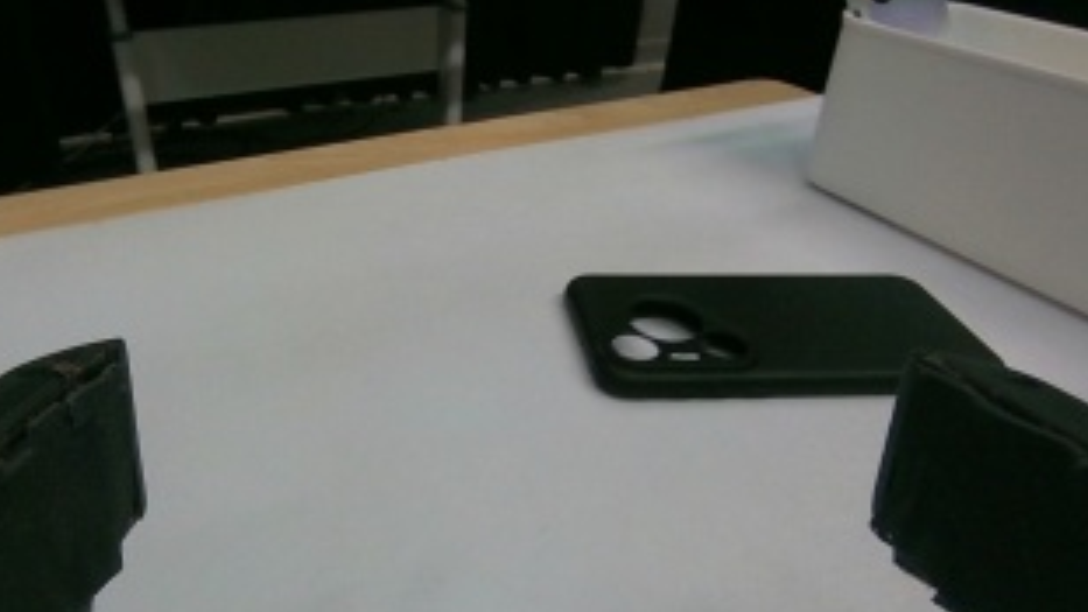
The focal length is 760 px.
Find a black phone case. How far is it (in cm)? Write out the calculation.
Position in the image: (774, 333)
Edges: (579, 338), (971, 333)
Size in the image = sqrt((971 - 579)^2 + (338 - 333)^2) = 392 px
Physical size ≈ 16.5 cm
Distance = focal length * physical size / size in the image = 760 * 16.5 / 392 = 32.0 cm
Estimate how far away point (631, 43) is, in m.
2.680
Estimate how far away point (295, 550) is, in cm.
22.3
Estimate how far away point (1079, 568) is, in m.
0.068
